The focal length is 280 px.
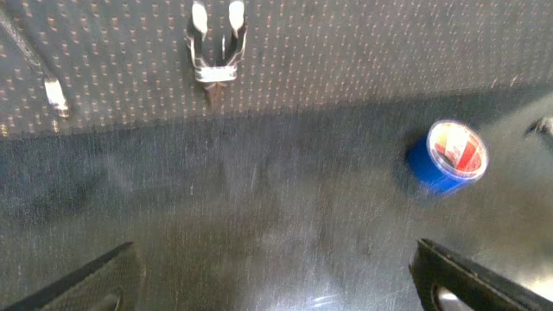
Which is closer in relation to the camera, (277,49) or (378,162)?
(277,49)

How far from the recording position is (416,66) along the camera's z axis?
42.7 cm

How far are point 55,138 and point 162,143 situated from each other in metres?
0.130

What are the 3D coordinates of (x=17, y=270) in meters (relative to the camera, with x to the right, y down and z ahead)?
(-0.248, 0.111, 0.271)

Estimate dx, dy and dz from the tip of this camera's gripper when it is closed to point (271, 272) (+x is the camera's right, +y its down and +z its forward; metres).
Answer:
(0.000, 0.093, 0.212)

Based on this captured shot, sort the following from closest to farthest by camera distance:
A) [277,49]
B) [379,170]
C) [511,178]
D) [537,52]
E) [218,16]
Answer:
[218,16] → [277,49] → [379,170] → [511,178] → [537,52]

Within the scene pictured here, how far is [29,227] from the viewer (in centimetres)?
29.1

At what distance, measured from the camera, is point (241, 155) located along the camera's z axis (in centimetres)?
37.8

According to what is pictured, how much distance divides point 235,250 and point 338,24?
290 mm

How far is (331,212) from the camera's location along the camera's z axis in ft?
1.175

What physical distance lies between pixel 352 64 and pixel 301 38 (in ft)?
0.322

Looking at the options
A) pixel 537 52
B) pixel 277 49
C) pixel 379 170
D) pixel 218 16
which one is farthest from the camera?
pixel 537 52

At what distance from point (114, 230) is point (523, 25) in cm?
62.3

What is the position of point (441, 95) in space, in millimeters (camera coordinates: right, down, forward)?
(313, -112, 511)

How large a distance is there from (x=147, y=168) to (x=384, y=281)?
31.6 cm

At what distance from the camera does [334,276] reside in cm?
31.9

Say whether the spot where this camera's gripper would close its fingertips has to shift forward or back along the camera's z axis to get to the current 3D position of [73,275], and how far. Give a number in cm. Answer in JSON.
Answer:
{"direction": "back", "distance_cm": 2.3}

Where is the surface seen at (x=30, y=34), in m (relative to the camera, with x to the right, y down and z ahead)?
(-0.227, -0.114, 0.261)

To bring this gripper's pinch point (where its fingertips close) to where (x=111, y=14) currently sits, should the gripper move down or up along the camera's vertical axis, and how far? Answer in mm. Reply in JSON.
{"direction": "up", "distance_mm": 171}

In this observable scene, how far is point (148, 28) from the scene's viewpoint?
0.282 m

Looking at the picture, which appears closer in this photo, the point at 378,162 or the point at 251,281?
the point at 251,281

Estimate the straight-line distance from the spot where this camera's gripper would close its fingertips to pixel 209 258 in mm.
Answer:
232

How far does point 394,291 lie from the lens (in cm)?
32.2

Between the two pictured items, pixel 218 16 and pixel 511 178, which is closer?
pixel 218 16

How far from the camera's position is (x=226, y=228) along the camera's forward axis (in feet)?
1.065

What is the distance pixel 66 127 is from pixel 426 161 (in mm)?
485

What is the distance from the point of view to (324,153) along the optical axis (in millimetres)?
402
